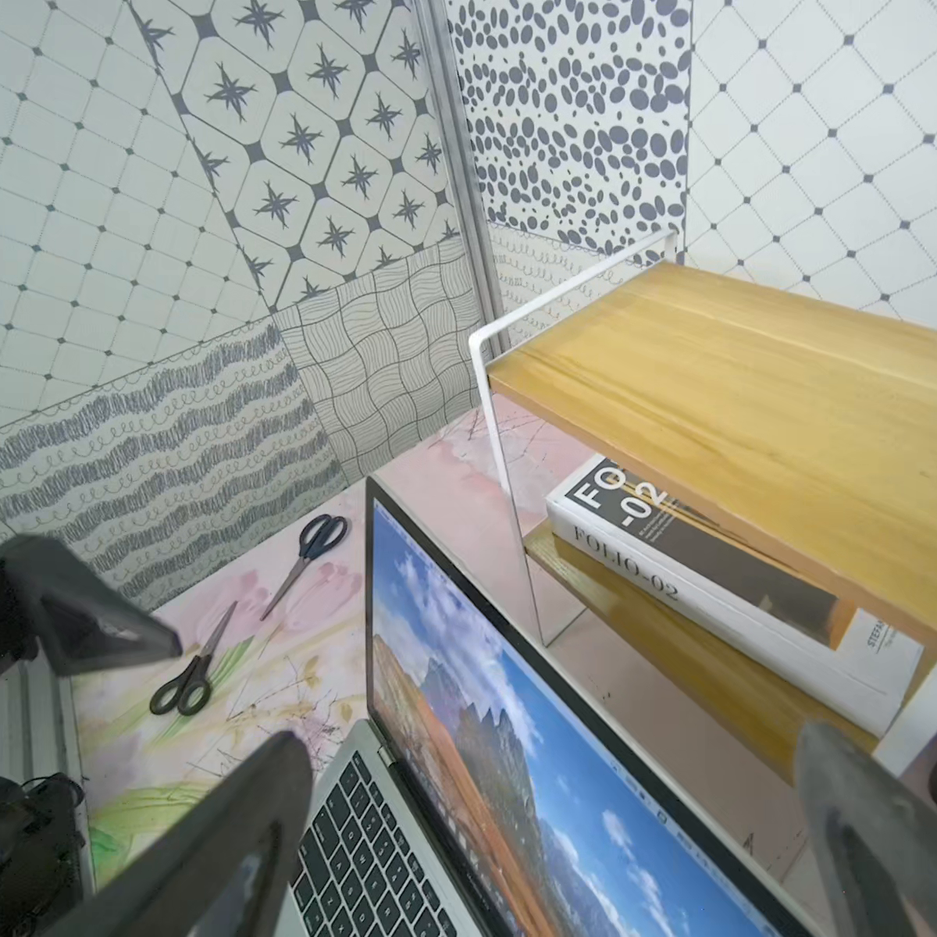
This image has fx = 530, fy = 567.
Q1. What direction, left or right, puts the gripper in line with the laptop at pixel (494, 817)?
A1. Left.

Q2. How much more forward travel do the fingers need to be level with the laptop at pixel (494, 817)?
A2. Approximately 109 millimeters.

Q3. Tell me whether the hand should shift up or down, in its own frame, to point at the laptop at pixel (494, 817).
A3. Down.

